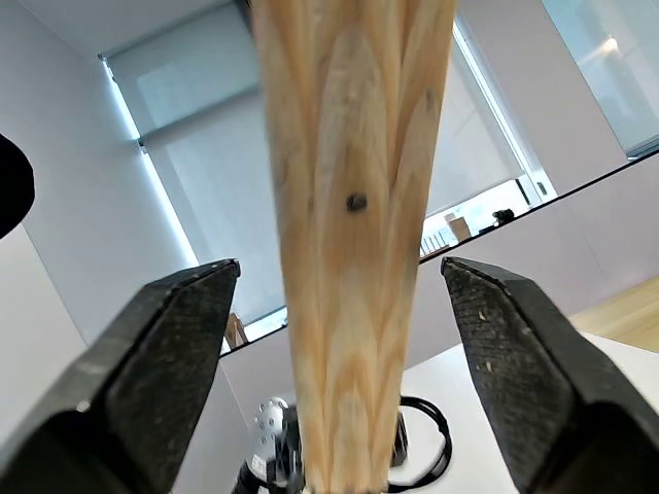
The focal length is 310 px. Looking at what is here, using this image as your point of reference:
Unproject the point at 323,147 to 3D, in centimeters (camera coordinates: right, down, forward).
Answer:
(-0.2, -2.7, 7.6)

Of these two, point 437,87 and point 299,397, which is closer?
point 437,87

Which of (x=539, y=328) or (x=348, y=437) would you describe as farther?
(x=348, y=437)

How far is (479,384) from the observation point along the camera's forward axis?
79 mm

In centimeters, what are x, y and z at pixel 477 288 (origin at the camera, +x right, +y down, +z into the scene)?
(3.6, 0.7, 7.8)

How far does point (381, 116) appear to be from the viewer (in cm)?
7.3

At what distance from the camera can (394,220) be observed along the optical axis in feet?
0.27

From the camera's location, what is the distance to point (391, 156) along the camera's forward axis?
78 millimetres

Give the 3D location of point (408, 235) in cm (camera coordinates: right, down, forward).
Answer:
(2.1, -0.7, 8.7)

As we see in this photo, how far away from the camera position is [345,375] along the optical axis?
0.337 ft

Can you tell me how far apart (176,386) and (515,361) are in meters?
0.07

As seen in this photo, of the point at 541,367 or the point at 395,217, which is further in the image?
the point at 395,217

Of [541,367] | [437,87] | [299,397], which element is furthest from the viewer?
[299,397]

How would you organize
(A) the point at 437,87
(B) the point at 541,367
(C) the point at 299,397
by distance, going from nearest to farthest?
1. (B) the point at 541,367
2. (A) the point at 437,87
3. (C) the point at 299,397

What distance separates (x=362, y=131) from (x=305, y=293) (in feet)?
0.15

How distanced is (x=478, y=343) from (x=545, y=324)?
0.02 m

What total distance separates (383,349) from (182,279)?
62 millimetres

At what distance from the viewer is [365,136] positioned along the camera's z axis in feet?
0.24

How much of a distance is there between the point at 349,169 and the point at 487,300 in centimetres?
4.5

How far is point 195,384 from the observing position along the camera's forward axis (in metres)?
0.07

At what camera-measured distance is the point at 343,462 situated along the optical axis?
0.12 metres

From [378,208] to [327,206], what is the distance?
0.01m

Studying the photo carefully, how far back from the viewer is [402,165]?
0.08 metres
